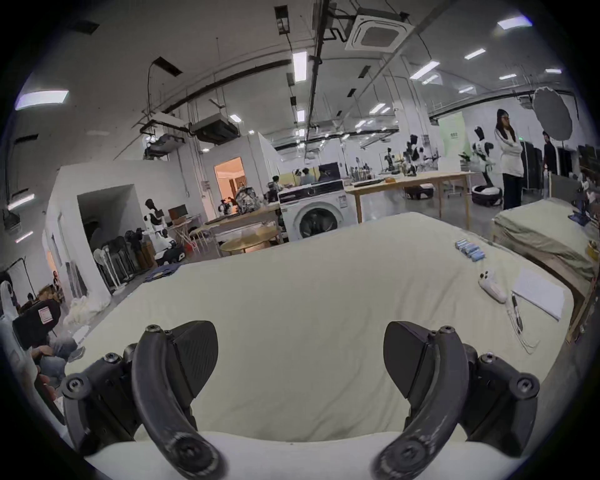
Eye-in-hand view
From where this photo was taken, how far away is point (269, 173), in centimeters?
626.7
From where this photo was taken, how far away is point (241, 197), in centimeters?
174.6
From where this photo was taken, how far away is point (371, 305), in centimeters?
44.3
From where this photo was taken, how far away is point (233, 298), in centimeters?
63.4
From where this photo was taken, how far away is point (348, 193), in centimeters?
151.0
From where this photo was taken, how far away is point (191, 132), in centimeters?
438.7
